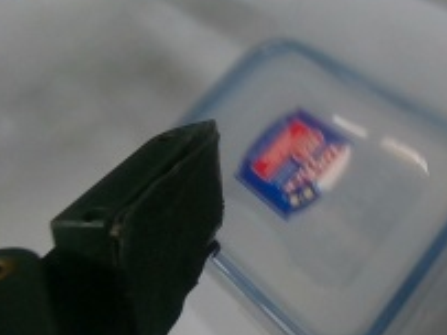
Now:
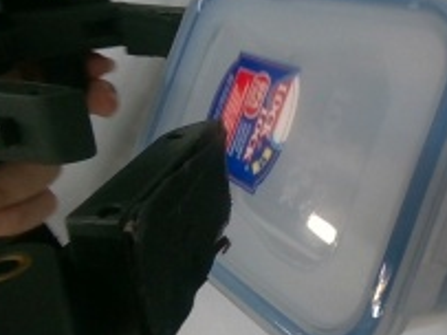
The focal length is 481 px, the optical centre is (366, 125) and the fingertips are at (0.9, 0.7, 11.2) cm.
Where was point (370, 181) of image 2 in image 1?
[392, 242]
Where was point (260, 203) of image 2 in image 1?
[291, 231]
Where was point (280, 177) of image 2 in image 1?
[317, 216]
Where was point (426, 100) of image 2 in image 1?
out of view
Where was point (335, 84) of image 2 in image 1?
[381, 165]
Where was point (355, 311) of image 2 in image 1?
[357, 331]
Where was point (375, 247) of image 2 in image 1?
[385, 290]
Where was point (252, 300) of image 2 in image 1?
[259, 304]
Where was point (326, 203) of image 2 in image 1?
[352, 247]
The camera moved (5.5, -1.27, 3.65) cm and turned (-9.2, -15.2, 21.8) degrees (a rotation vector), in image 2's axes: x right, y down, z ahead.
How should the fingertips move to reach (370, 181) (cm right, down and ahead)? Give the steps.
Same point in image 1: (392, 242)
Lens distortion: small
Without the rotation = (392, 242) rotated by (9.2, 15.2, -21.8) degrees = (549, 125)
Parallax in x = 549 − 370 = 179 px
Pixels from centre = 549 − 366 = 183 px
Depth = (focal length × move right − pixels from centre × move ahead) / parallax = (481 × 5.5 − 183 × 3.65) / 179 = (2645.5 − 667.95) / 179 = 1977.55 / 179 = 11.0 cm
Right of the camera = (x − centre x) × depth / focal length = (370 − 366) × 11.0 / 481 = 0.1 cm
Down from the camera = (y − centre y) × depth / focal length = (181 − 125) × 11.0 / 481 = 1.3 cm
Offset = (right, down, depth) − fingertips = (0.1, 1.3, 11.0) − (0.9, 0.7, 11.2) = (-0.8, 0.6, -0.2) cm
Between the fingers? yes
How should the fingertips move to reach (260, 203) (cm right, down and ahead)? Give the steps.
Same point in image 1: (291, 231)
Lens distortion: small
Without the rotation = (291, 231) rotated by (9.2, 15.2, -21.8) degrees = (446, 150)
Parallax in x = 446 − 260 = 186 px
Pixels from centre = 446 − 366 = 80 px
Depth = (focal length × move right − pixels from centre × move ahead) / parallax = (481 × 5.5 − 80 × 3.65) / 186 = (2645.5 − 292) / 186 = 2353.5 / 186 = 12.7 cm
Right of the camera = (x − centre x) × depth / focal length = (260 − 366) × 12.7 / 481 = -2.8 cm
Down from the camera = (y − centre y) × depth / focal length = (203 − 125) × 12.7 / 481 = 2.1 cm
Offset = (right, down, depth) − fingertips = (-2.8, 2.1, 12.7) − (0.9, 0.7, 11.2) = (-3.7, 1.4, 1.5) cm
Between the fingers? no
